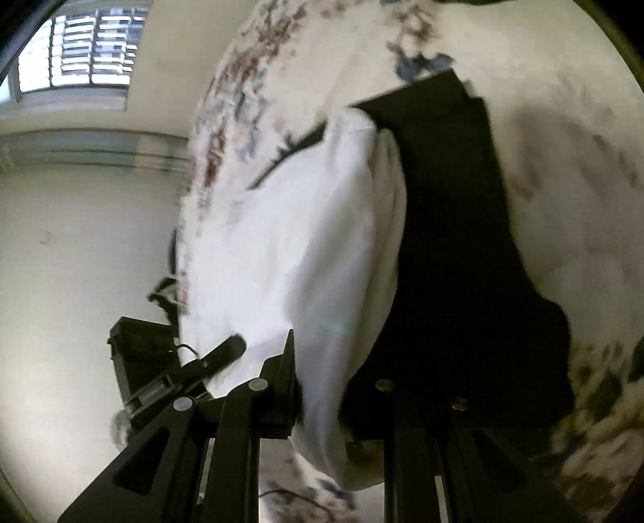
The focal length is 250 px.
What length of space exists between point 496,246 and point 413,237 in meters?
0.043

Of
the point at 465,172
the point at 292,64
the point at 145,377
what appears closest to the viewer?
the point at 465,172

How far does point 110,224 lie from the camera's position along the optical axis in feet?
4.320

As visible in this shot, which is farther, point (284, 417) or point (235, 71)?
point (235, 71)

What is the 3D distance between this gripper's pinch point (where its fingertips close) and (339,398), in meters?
0.050

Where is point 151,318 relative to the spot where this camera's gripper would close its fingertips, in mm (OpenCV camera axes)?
(-1227, 289, 1354)

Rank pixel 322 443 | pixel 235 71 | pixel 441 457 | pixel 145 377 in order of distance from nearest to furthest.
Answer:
pixel 441 457
pixel 322 443
pixel 145 377
pixel 235 71

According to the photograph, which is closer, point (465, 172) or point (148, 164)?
point (465, 172)

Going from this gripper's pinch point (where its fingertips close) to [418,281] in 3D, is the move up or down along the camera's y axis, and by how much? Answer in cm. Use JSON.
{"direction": "up", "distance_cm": 3.3}

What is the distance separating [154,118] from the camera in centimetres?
103.0

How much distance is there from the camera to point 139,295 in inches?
56.93

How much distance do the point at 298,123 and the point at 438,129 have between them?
166mm

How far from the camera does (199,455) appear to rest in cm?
5.1

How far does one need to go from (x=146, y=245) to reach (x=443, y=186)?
6.327ft

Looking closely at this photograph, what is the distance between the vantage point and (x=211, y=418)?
0.063m

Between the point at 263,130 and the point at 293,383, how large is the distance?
1.062 ft

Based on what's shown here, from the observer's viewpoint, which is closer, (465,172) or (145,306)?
(465,172)

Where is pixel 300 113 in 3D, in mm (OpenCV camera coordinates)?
(-19, -168, 219)

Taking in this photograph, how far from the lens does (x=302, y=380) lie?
0.083 meters

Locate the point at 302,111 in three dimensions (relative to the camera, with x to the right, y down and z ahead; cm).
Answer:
(-1.6, -16.8, 21.5)

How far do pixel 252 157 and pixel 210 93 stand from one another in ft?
2.507

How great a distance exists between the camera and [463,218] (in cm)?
10.0

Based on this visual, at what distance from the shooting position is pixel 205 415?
0.209 feet

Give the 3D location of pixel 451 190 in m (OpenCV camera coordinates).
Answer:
(0.065, -0.041, 0.102)

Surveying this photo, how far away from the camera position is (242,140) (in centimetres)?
35.2

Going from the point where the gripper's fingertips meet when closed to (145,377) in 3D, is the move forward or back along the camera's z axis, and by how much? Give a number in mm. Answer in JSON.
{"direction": "forward", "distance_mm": 35}
